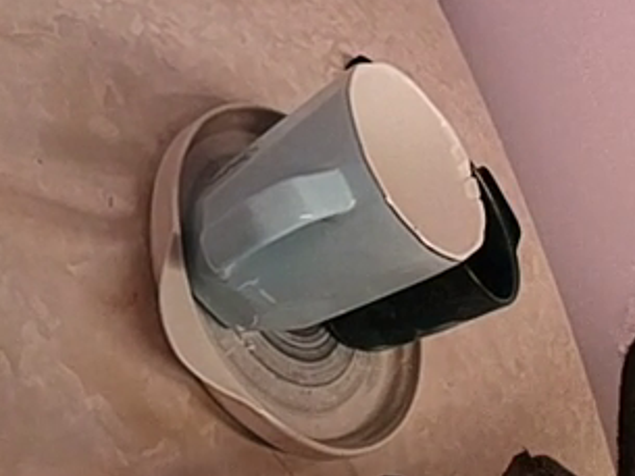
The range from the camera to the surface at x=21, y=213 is 0.27 meters.
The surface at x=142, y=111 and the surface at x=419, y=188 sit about 0.16 meters from each other.
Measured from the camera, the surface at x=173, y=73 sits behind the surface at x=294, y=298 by 0.10 meters.
